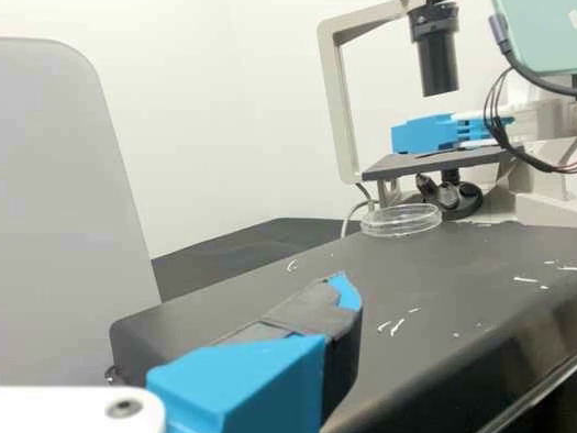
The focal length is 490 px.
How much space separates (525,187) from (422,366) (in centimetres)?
46.8

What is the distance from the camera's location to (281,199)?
1.421m

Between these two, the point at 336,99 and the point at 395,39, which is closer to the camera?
the point at 336,99

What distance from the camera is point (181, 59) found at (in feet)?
4.195

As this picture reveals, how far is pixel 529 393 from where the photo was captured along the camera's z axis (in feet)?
0.882

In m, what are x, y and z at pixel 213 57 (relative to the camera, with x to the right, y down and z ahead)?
(-0.202, -0.427, 1.340)

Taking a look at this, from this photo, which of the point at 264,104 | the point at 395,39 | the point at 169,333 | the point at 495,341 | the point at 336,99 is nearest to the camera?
the point at 495,341

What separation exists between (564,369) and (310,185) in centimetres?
106.4

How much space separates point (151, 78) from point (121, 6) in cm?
17.0

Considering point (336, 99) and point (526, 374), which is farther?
point (336, 99)

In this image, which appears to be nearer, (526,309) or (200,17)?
(526,309)

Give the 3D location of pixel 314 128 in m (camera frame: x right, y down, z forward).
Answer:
(0.067, -0.228, 1.279)

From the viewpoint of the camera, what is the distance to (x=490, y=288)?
33.3cm

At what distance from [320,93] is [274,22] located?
8.94 inches

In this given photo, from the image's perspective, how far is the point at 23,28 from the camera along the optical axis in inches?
40.87

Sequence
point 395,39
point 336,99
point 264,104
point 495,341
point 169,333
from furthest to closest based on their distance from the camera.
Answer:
point 264,104, point 395,39, point 336,99, point 169,333, point 495,341

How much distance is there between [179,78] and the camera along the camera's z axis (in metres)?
1.273

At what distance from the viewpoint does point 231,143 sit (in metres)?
1.377

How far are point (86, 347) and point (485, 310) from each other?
1.050 ft

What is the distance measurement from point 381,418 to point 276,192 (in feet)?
4.024

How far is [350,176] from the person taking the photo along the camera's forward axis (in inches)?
28.61

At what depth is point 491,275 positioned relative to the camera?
1.162 ft

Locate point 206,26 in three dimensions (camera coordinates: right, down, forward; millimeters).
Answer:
(-220, -503, 1326)
